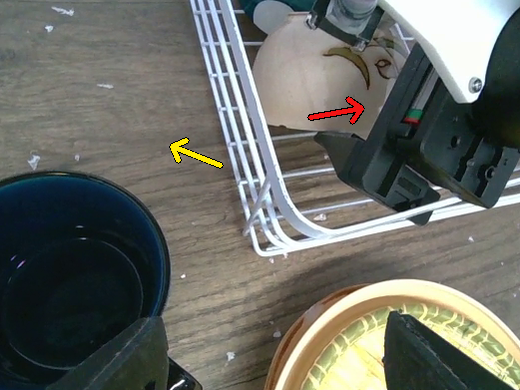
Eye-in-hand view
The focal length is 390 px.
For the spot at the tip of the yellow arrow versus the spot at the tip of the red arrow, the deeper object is the spot at the tip of the yellow arrow.
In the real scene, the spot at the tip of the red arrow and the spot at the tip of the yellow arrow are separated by 0.14 m, point to point.
